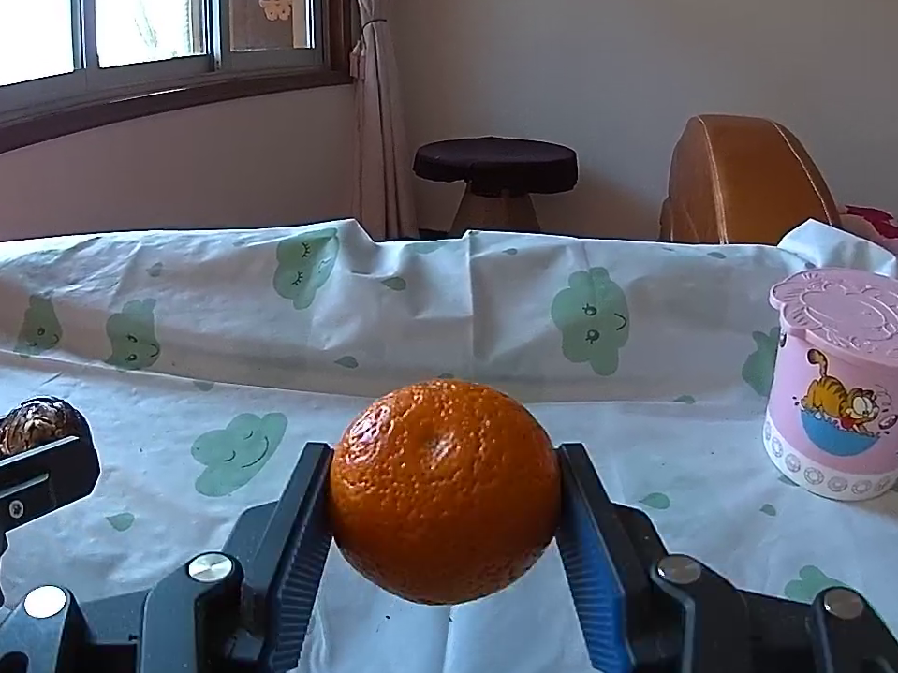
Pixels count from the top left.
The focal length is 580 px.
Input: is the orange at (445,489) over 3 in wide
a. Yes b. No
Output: b
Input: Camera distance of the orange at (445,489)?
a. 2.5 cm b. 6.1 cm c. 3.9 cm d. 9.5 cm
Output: d
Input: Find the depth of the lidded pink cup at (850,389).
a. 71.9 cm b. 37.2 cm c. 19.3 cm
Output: c
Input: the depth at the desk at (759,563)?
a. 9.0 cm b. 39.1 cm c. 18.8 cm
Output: c
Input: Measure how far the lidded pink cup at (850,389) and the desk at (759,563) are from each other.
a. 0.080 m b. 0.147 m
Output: a
